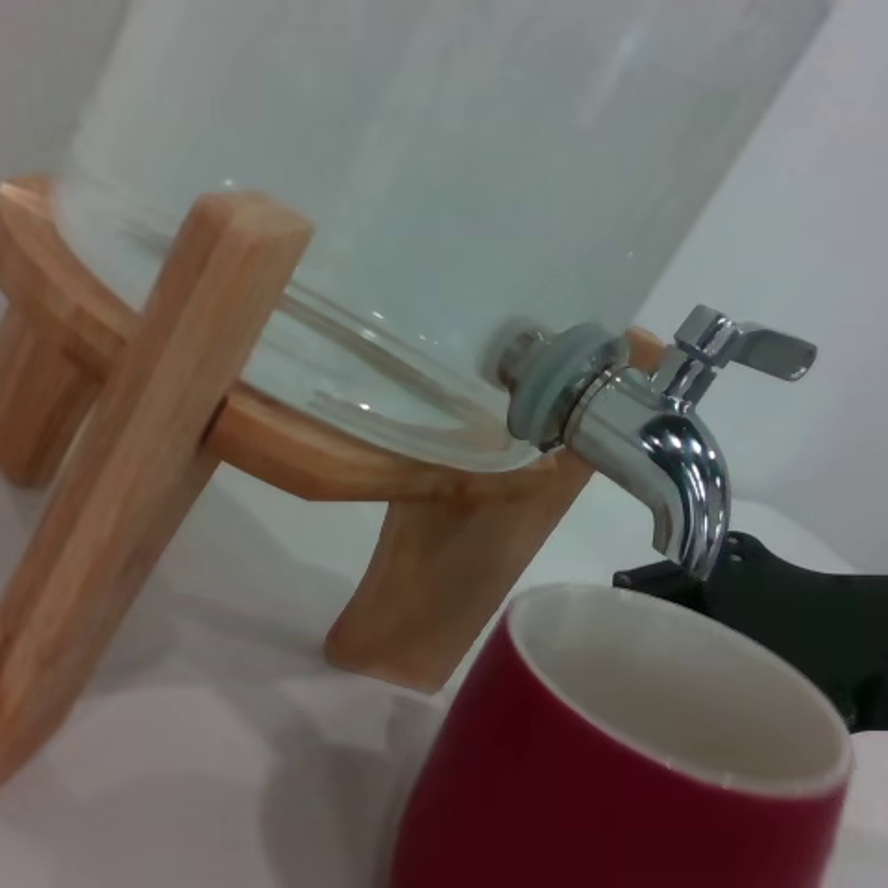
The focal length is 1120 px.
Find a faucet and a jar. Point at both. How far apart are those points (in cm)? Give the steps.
Faucet: at (629, 420), depth ~ 24.3 cm
Jar: at (502, 165), depth ~ 23.5 cm
Offset in the image plane ~ 6.0 cm
Depth offset = 24.3 - 23.5 = 0.8 cm
Straight-line distance = sqrt(offset in the image plane**2 + depth offset**2) = sqrt(6.0**2 + 0.8**2) = 6.1 cm
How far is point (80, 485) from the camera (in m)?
0.209
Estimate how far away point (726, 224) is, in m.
0.626
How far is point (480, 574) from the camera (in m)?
0.351
